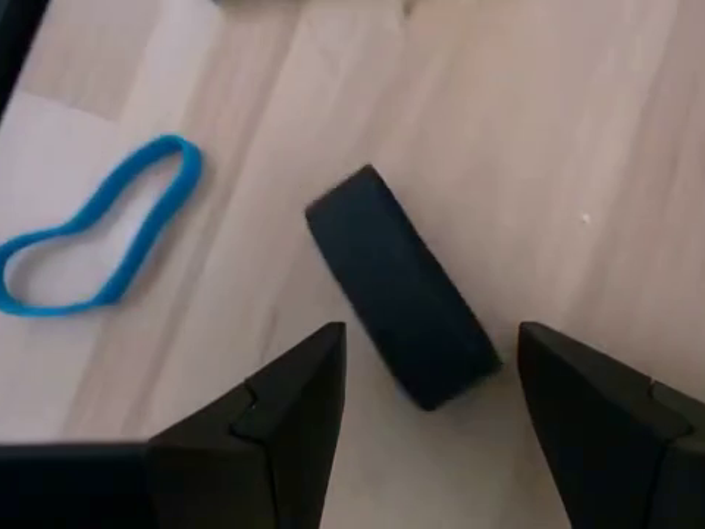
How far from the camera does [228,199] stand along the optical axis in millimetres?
134

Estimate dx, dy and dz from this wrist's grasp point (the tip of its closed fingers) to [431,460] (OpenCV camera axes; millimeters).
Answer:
(-1, 27, 1)

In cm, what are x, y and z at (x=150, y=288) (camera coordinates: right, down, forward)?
(-5.6, 0.7, 13.8)

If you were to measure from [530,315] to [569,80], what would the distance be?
0.057 meters

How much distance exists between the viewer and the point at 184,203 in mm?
138

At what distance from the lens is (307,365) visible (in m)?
0.083

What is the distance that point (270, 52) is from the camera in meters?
0.135

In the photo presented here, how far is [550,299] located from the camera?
0.344ft

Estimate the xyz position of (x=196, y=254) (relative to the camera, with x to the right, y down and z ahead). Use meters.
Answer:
(-0.042, -0.003, 0.135)

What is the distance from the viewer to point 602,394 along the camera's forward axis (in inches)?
2.69

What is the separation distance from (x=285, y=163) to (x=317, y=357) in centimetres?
6.3

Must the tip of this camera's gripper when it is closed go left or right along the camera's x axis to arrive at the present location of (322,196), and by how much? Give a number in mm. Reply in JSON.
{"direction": "left", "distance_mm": 27}

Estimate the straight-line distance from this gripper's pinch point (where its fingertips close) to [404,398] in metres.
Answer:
0.016

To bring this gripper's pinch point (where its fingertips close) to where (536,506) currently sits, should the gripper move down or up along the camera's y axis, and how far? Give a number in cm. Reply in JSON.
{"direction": "down", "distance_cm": 3.5}

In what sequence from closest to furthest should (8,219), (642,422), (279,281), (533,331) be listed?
(642,422)
(533,331)
(279,281)
(8,219)

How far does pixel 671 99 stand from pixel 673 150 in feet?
0.040

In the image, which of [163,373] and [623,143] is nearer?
[623,143]

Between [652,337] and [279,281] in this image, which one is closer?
[652,337]

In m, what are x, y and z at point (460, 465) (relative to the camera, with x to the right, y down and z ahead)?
(0.025, 0.046, 0.107)

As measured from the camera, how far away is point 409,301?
10.2 cm

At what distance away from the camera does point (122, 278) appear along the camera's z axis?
136mm

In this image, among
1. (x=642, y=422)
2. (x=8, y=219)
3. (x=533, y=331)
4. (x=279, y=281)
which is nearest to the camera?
(x=642, y=422)

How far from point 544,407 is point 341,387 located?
0.133 feet

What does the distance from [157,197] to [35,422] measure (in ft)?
0.241

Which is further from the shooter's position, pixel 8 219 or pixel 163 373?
pixel 8 219

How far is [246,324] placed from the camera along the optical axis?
0.127 metres

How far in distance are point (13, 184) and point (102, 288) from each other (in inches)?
2.14
